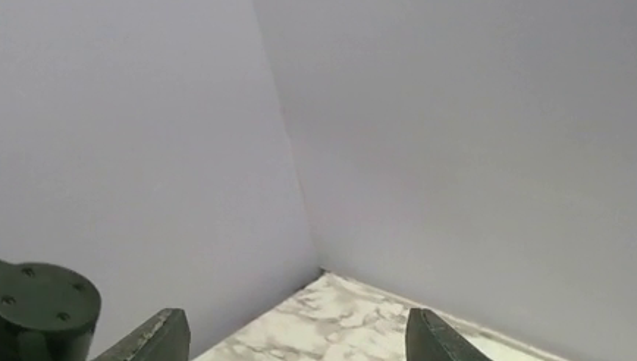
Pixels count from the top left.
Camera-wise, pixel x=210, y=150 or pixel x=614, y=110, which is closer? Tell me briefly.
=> pixel x=614, y=110
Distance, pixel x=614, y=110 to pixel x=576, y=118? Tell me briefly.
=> I get 4.1 cm.
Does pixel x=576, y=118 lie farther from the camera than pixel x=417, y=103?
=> No
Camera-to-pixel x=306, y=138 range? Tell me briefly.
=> Estimated at 102.5 cm.
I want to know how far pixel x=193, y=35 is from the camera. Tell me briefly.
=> Roughly 92.0 cm from the viewpoint.
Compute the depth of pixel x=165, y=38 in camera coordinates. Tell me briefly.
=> Somewhere near 89.3 cm.
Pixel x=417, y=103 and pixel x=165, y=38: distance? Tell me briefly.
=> 35.7 cm or so.
